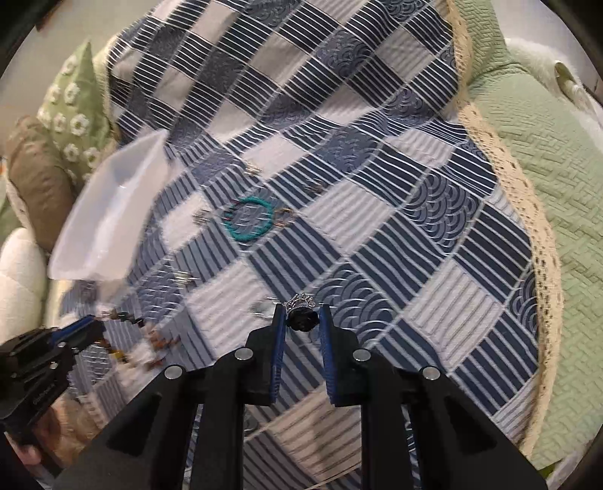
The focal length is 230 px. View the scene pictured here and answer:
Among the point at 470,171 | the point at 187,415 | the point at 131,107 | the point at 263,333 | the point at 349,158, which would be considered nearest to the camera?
the point at 187,415

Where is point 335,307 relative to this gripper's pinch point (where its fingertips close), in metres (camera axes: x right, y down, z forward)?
(0.029, 0.010, 0.059)

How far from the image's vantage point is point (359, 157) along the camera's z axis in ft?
0.893

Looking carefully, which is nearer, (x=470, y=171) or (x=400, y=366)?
(x=400, y=366)

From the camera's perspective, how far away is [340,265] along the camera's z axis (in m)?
0.207

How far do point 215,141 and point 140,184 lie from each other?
0.165 m

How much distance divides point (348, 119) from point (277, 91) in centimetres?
12.6

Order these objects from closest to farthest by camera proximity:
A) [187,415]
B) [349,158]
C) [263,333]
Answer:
[187,415] < [263,333] < [349,158]

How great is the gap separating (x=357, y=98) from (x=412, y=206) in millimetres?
222

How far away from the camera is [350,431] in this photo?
134 mm

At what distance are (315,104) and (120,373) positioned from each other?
0.476 meters

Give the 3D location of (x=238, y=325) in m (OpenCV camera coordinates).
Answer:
(-0.055, 0.067, 0.196)

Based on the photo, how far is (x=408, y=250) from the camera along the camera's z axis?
0.199m

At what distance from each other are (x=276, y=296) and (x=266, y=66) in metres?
0.354

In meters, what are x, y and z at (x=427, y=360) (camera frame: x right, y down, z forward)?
(0.100, 0.086, 0.148)

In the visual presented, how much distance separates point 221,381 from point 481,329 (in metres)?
0.195

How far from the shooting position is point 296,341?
0.591 feet

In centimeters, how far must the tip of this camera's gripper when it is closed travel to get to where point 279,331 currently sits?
3.5

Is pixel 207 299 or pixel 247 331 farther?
pixel 207 299

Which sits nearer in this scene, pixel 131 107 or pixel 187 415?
pixel 187 415

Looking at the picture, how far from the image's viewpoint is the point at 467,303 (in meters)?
0.158

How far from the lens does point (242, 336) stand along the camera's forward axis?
0.624ft

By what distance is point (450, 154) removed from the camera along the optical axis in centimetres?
22.9

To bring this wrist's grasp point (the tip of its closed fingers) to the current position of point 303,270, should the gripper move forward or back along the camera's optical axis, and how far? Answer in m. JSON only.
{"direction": "forward", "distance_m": 0.082}

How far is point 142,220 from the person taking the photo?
0.939 ft

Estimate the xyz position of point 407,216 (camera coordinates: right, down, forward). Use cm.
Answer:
(10.8, -3.4, 21.5)

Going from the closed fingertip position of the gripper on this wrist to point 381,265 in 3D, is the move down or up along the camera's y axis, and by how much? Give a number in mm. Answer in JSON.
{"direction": "up", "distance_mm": 24}
